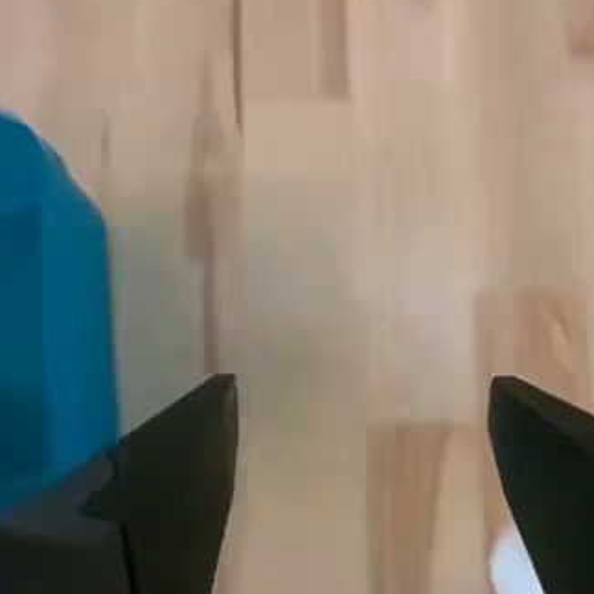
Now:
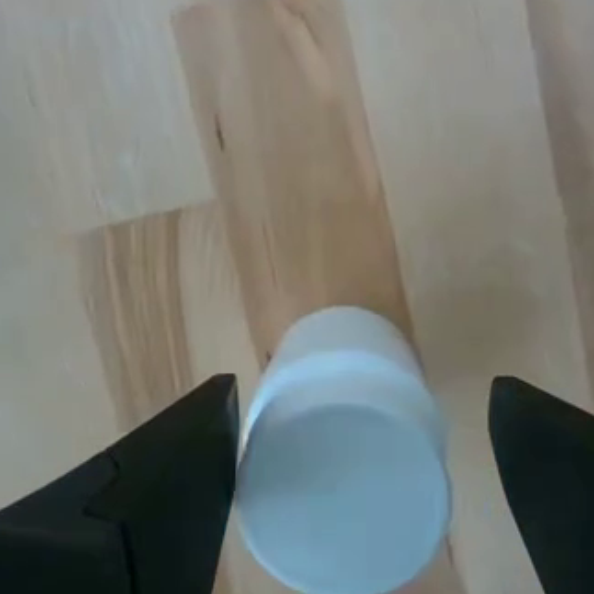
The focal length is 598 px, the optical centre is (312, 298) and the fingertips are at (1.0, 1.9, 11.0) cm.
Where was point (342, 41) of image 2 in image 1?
[584, 338]
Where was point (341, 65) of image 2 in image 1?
[580, 353]
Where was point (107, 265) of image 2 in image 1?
[387, 462]
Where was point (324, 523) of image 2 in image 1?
out of view
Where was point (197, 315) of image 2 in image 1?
[446, 512]
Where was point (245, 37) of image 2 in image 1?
[519, 320]
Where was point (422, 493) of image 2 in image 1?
out of view
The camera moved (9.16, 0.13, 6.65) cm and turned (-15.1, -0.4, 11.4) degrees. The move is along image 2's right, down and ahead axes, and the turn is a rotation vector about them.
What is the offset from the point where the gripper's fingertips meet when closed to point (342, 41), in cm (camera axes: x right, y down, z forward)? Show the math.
In image 1: (584, 338)
Lens distortion: small
Corrected for the turn = (584, 338) rotated by (15.1, 0.4, -11.4) degrees = (584, 122)
Disparity in x = 584 - 342 = 242 px
Pixels from centre = 584 - 312 = 272 px
Depth = (focal length * move right - pixels from centre * move ahead) / disparity = (598 * 9.16 - 272 * 6.65) / 242 = (5477.68 - 1808.8) / 242 = 3668.88 / 242 = 15.2 cm
Right of the camera = (x - centre x) * depth / focal length = (342 - 312) * 15.2 / 598 = 0.8 cm
Down from the camera = (y - centre y) * depth / focal length = (41 - 298) * 15.2 / 598 = -6.5 cm
From the fingertips = (right, down, depth) - fingertips = (0.8, -6.5, 15.2) - (1.0, 1.9, 11.0) = (-0.2, -8.4, 4.2) cm
Between the fingers? no
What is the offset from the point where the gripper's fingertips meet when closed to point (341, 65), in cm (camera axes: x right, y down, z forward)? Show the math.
In image 1: (580, 353)
Lens distortion: small
Corrected for the turn = (580, 353) rotated by (15.1, 0.4, -11.4) degrees = (581, 139)
Disparity in x = 581 - 341 = 240 px
Pixels from centre = 581 - 312 = 269 px
Depth = (focal length * move right - pixels from centre * move ahead) / disparity = (598 * 9.16 - 269 * 6.65) / 240 = (5477.68 - 1788.85) / 240 = 3688.83 / 240 = 15.4 cm
Right of the camera = (x - centre x) * depth / focal length = (341 - 312) * 15.4 / 598 = 0.7 cm
Down from the camera = (y - centre y) * depth / focal length = (65 - 298) * 15.4 / 598 = -6.0 cm
From the fingertips = (right, down, depth) - fingertips = (0.7, -6.0, 15.4) - (1.0, 1.9, 11.0) = (-0.3, -7.9, 4.4) cm
Between the fingers? no
